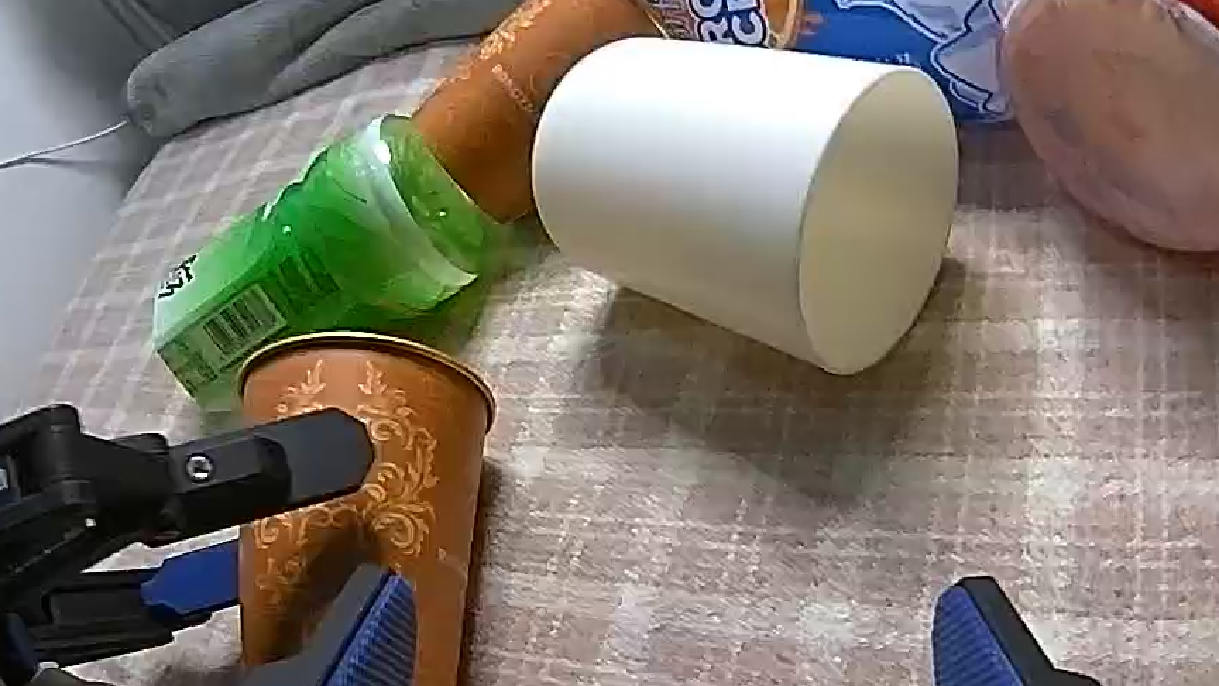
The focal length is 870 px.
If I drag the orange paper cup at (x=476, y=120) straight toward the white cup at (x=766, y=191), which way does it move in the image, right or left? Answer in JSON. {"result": "right"}
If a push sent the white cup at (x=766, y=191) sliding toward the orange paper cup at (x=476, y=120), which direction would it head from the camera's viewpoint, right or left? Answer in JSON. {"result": "left"}
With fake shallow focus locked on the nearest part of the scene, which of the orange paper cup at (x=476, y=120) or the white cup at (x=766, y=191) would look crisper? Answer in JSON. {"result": "the white cup"}
